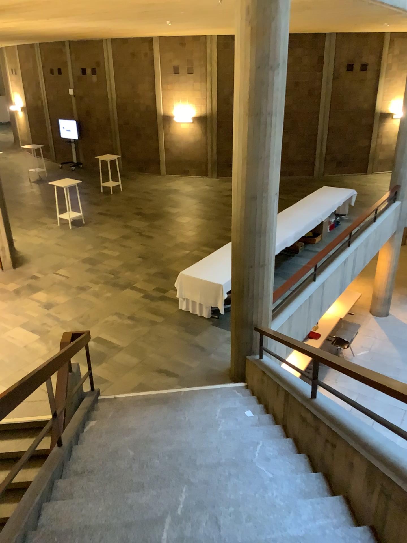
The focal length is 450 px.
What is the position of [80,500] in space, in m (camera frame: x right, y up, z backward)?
(-0.80, -1.54, -2.96)

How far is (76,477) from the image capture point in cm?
332

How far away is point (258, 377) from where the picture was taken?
15.9 ft

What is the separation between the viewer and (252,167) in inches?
189

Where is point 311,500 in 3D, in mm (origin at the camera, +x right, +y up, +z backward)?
(685, -1476, -2840)

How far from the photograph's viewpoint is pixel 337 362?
2879 mm

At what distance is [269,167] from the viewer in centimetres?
475

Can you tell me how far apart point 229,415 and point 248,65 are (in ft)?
11.5

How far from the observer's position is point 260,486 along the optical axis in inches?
122

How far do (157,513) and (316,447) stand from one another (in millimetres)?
1244

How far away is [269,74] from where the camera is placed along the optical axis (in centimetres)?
450

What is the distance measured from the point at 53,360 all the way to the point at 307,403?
1.96 metres

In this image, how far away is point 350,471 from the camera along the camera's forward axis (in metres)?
2.72

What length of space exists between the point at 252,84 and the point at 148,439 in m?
3.53

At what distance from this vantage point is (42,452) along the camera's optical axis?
347 centimetres

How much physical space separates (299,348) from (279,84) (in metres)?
2.74

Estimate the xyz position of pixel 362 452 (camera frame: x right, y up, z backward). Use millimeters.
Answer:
(917, -1068, -2592)
